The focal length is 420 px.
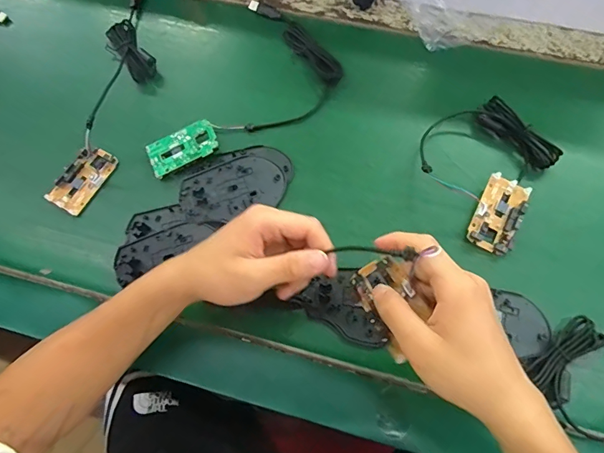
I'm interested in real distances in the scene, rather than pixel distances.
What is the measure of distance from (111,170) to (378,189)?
1.005 feet

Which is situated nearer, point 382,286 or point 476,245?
point 382,286

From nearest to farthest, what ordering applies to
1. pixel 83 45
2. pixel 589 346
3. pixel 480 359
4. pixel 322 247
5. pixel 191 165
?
pixel 480 359 → pixel 322 247 → pixel 589 346 → pixel 191 165 → pixel 83 45

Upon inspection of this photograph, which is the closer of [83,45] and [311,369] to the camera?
[311,369]

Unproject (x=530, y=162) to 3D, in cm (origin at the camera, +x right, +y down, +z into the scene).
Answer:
(25.1, -7.1, 46.2)

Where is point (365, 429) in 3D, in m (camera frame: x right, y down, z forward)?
(0.057, 0.182, 0.382)

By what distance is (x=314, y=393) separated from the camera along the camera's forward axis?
40.7 centimetres

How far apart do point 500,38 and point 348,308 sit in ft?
1.284

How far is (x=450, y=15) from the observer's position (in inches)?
20.95

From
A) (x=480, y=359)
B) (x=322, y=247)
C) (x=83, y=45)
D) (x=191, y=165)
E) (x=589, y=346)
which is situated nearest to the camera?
(x=480, y=359)

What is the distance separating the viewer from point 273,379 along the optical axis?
41.5 centimetres

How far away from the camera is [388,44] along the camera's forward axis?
0.515 meters

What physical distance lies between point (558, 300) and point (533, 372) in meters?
0.082

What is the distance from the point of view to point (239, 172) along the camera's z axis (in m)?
0.462

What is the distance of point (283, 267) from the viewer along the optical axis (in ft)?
1.052

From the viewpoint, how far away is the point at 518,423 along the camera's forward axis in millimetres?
274

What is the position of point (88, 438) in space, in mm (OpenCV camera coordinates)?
(-387, 385, 780)

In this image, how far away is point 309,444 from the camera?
0.935m

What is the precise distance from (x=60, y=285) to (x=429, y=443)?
39.8 centimetres

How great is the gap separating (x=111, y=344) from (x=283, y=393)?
0.535 feet

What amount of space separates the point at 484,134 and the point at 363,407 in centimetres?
32.4

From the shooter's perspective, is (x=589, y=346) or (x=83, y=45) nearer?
(x=589, y=346)

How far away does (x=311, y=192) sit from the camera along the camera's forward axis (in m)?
0.475
